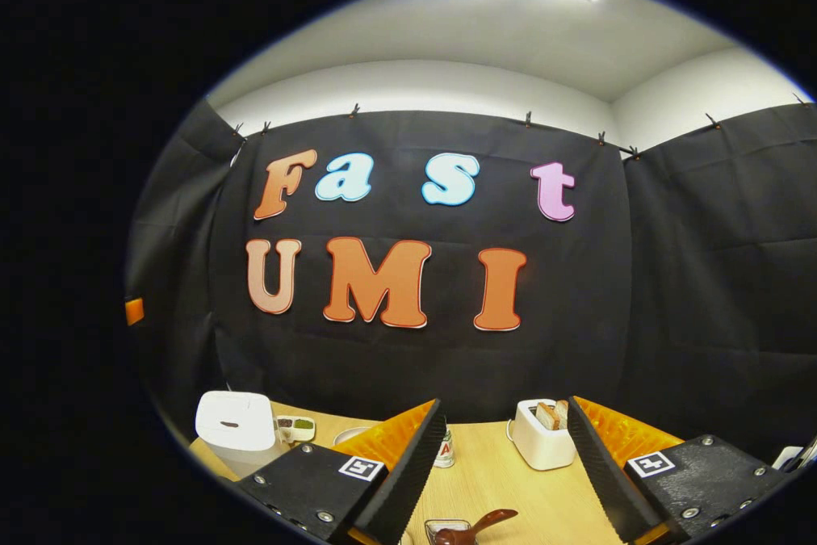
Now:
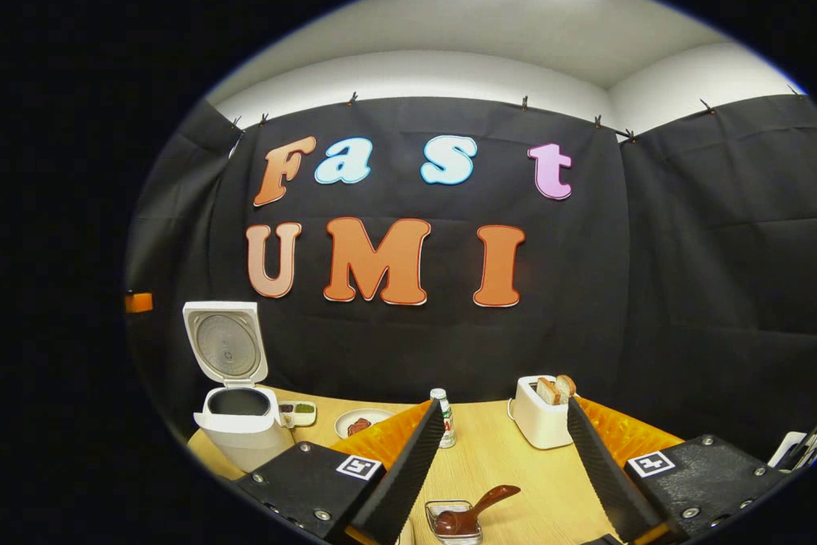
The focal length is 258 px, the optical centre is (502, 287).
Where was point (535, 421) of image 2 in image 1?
[534, 445]
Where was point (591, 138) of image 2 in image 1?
[594, 156]
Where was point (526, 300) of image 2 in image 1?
[527, 324]
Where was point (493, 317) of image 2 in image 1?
[493, 341]
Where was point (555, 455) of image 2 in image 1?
[553, 476]
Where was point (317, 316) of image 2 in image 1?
[317, 334]
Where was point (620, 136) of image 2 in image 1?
[624, 153]
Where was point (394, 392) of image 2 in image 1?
[393, 412]
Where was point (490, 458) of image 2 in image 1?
[488, 477]
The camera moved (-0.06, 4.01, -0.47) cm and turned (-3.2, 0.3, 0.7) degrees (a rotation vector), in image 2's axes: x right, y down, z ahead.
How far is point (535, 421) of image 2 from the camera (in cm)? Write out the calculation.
In image 1: (534, 445)
Lens distortion: too large to triangulate
Depth ≈ 52.1 cm
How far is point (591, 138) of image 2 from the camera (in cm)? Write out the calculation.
In image 1: (594, 156)
Lens distortion: too large to triangulate
Depth ≈ 94.3 cm
